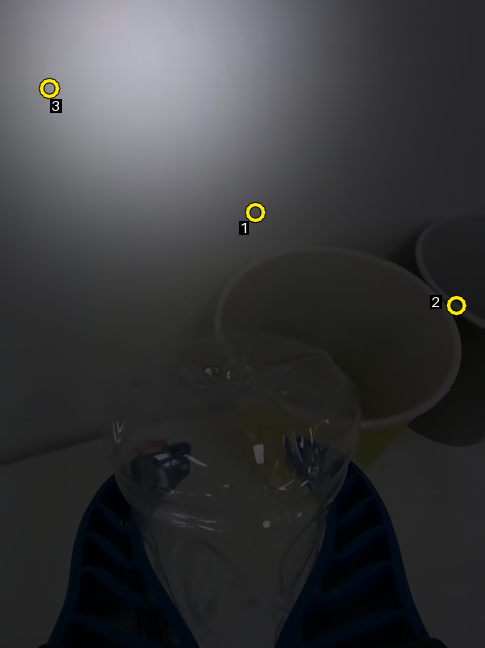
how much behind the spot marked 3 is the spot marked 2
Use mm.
109 millimeters
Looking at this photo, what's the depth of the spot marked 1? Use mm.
365 millimeters
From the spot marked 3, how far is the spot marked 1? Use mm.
183 millimeters
